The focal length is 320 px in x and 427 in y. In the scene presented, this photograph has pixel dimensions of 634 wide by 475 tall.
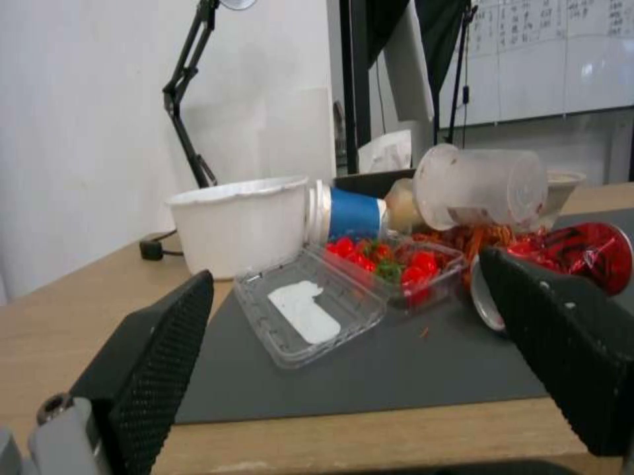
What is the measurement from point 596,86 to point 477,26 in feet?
3.221

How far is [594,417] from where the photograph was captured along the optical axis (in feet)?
0.239

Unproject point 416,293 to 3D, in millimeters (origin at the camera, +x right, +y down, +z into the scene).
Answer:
(90, 34, 295)

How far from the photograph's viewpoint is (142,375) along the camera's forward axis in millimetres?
72

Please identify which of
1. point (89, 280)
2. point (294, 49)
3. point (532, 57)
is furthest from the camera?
point (532, 57)

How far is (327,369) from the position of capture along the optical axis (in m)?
0.247

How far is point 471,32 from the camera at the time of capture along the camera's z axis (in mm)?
2368

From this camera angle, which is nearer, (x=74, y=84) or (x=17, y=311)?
(x=17, y=311)

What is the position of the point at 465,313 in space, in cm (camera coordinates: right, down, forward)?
(13.8, 4.8, 30.2)

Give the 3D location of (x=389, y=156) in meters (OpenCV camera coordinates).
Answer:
(0.164, -0.153, 0.740)

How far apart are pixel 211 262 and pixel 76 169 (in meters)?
0.619

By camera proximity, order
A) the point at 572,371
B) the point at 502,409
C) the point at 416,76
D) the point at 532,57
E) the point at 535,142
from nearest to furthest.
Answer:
the point at 572,371, the point at 502,409, the point at 416,76, the point at 532,57, the point at 535,142

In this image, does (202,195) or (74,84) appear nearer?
(202,195)

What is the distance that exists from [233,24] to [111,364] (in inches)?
31.98

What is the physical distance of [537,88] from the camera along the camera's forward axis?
2.427 m

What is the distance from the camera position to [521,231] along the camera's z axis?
1.124 feet

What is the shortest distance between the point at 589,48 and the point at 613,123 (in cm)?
75.3

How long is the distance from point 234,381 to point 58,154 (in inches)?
34.00

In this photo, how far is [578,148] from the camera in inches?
111.90

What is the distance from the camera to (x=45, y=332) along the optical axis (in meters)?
0.372

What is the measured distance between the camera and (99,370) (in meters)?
0.071

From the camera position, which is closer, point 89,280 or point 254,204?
point 254,204

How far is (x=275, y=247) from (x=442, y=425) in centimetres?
31.2
